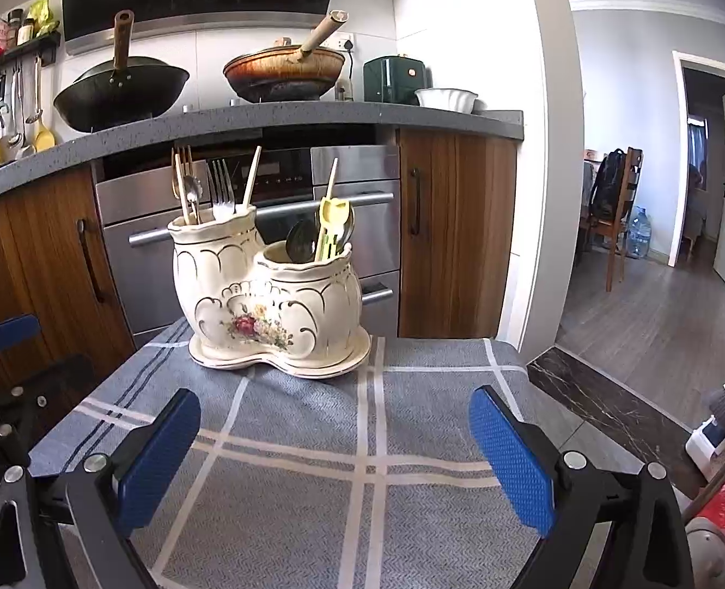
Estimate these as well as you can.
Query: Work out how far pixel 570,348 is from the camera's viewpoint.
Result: Depth: 1.167m.
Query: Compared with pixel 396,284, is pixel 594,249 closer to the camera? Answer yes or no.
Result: No
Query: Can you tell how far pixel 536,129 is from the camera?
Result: Somewhere near 0.764m.
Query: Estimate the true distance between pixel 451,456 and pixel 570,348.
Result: Somewhere around 1.237m.
